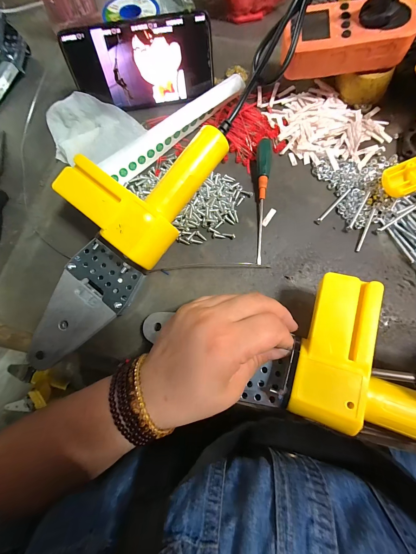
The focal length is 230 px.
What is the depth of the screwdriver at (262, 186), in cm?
25.9
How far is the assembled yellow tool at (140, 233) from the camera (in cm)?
23.4
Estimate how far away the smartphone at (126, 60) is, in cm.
28.1
